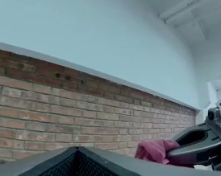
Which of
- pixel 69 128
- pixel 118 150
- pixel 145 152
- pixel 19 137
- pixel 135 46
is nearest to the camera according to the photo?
pixel 145 152

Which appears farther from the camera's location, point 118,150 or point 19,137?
point 118,150

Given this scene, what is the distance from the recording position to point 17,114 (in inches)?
21.12

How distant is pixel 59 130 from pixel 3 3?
882 millimetres

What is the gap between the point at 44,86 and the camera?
2.227ft

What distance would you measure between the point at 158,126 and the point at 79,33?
54.18 inches

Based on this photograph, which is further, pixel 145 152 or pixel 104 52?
pixel 104 52

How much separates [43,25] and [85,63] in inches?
14.06

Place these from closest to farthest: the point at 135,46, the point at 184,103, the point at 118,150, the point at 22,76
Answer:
the point at 22,76, the point at 118,150, the point at 135,46, the point at 184,103

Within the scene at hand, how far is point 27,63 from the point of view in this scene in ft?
2.048

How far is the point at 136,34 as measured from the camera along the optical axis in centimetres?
128.3

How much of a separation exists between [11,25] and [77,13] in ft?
1.619

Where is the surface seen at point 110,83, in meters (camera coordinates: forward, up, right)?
(1.069, 0.042, 0.005)

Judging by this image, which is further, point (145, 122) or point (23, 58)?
point (145, 122)

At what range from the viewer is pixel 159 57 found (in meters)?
1.536

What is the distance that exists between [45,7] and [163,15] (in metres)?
2.001

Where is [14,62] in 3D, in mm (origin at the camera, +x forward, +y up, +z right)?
(570, 164, -557)

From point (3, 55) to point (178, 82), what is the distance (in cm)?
212.4

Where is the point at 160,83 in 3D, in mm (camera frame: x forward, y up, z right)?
(1421, 56, 579)

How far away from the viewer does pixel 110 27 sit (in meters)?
1.018

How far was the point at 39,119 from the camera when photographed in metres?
0.618

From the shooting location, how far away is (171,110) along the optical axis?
1.835 metres

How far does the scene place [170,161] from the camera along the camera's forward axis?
206mm
